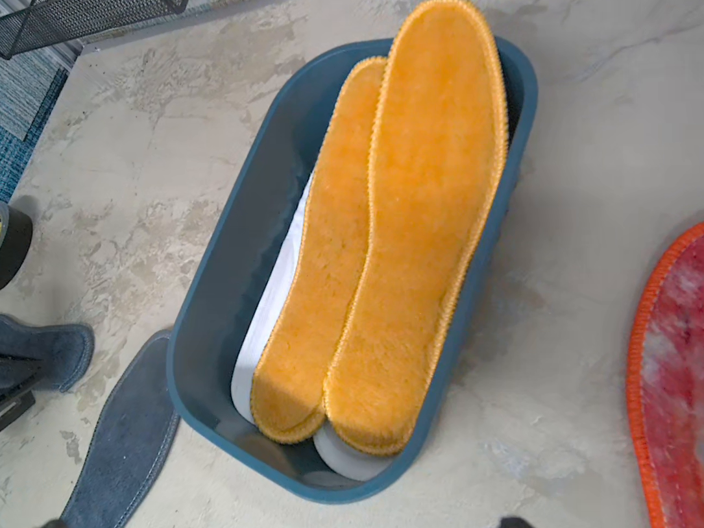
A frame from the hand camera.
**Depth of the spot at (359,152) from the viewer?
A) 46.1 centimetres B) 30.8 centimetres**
B

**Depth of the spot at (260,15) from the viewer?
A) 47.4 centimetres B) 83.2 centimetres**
A

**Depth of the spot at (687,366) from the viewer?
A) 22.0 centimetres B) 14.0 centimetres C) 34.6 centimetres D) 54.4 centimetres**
A

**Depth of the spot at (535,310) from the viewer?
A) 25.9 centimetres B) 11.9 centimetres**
A

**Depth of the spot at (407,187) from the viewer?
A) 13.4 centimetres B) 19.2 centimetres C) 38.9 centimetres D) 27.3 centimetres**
D

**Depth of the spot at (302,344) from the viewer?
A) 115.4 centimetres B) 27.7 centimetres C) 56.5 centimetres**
B

